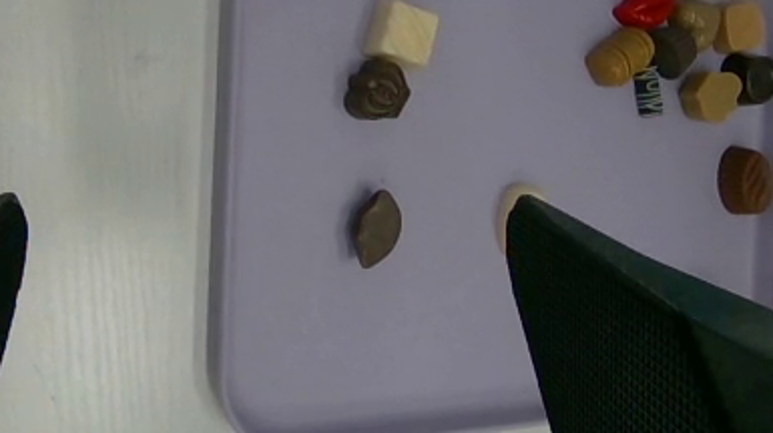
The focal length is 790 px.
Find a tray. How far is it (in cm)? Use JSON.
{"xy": [332, 351], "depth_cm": 33.8}
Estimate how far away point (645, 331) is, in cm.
9.6
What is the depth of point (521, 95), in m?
0.37
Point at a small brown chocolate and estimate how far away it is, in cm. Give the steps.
Location: (376, 225)
Opposite edges: (376, 193), (376, 263)
Apparent size = 263 − 193 = 70 px
Real size ≈ 2.9 cm
Distance = focal length × real size ÷ apparent size = 790 × 2.9 ÷ 70 = 32.7 cm
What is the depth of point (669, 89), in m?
0.40
